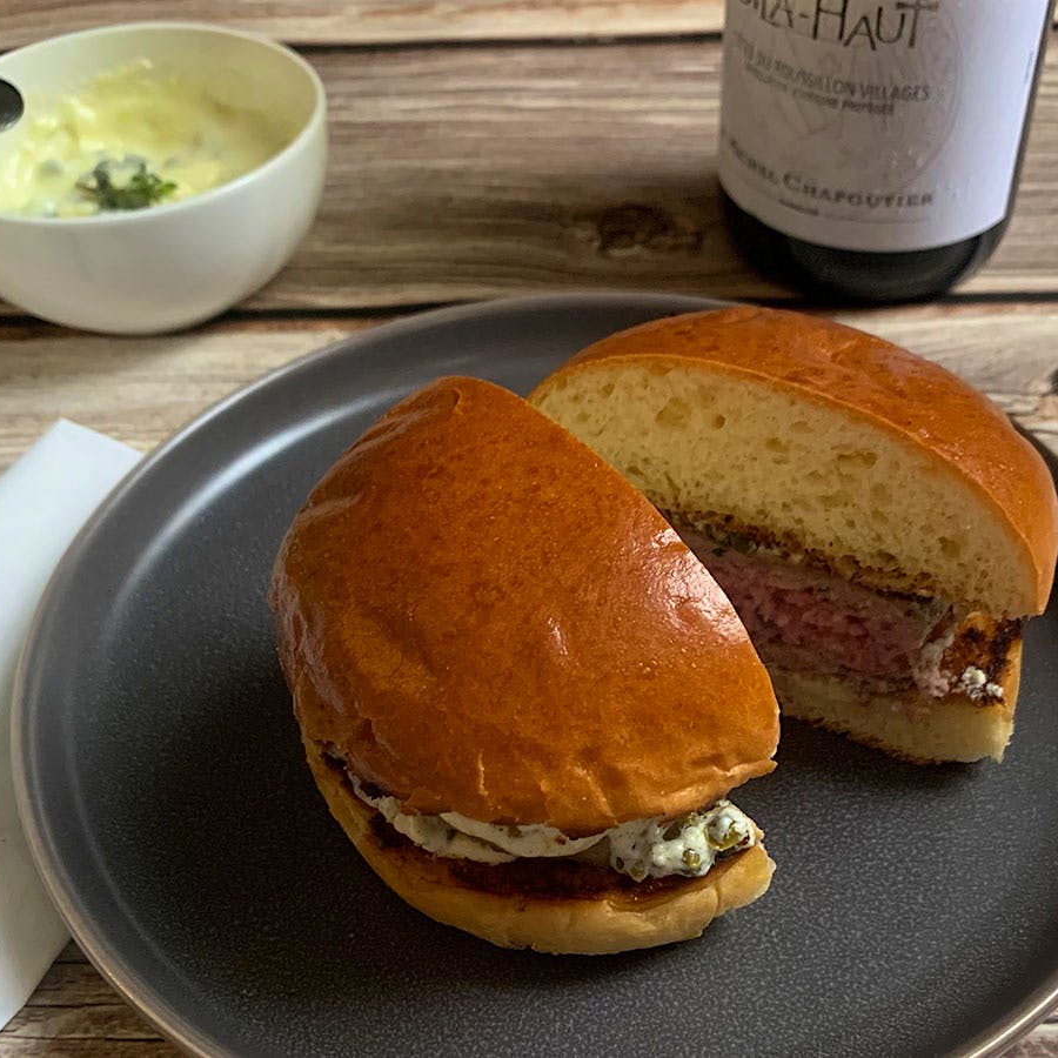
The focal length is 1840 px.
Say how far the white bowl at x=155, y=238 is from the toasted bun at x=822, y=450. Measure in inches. Looks like 7.0 in.
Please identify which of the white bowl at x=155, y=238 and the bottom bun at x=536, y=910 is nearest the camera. Closer: the bottom bun
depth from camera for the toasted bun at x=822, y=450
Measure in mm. It's about 372 mm away.
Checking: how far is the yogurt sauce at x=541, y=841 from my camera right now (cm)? Maybe 33.5 cm.
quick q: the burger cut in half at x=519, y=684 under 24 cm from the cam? No.
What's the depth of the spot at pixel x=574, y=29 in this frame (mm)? About 606 mm from the camera.
